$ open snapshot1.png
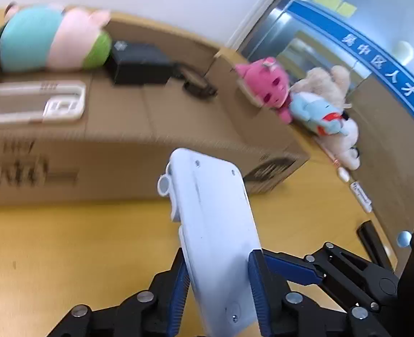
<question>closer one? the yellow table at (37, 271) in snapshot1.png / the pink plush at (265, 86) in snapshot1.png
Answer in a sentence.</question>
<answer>It looks like the yellow table is nearer.</answer>
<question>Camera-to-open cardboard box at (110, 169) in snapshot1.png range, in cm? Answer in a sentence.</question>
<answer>I'd say 15.0cm.</answer>
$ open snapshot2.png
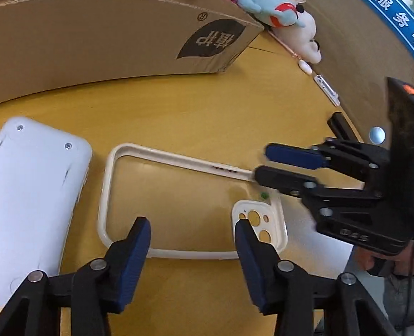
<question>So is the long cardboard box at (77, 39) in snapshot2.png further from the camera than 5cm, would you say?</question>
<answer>yep</answer>
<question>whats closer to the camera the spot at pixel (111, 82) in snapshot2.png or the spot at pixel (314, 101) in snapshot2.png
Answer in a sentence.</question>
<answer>The spot at pixel (111, 82) in snapshot2.png is closest.</answer>
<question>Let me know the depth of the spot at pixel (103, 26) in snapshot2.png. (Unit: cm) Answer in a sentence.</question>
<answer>It's roughly 10.8cm from the lens.</answer>
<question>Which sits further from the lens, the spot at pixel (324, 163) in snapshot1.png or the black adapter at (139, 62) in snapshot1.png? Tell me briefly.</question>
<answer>The spot at pixel (324, 163) in snapshot1.png.</answer>
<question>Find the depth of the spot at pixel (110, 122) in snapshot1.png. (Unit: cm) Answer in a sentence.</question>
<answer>The depth is 25.2cm.</answer>
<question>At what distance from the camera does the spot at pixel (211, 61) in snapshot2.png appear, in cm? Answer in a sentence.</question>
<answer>The spot at pixel (211, 61) in snapshot2.png sits about 22.4cm away.</answer>
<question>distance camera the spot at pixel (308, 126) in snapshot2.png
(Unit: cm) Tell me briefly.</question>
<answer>34.0cm or so.</answer>
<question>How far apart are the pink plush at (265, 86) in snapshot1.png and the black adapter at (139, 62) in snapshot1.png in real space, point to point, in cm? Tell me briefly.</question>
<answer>approx 33.7cm</answer>
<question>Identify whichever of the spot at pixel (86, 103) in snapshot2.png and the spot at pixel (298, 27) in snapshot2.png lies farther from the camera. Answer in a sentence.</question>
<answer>The spot at pixel (298, 27) in snapshot2.png is more distant.</answer>
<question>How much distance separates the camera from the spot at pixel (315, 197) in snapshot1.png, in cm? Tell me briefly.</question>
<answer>Depth: 39.9cm.</answer>
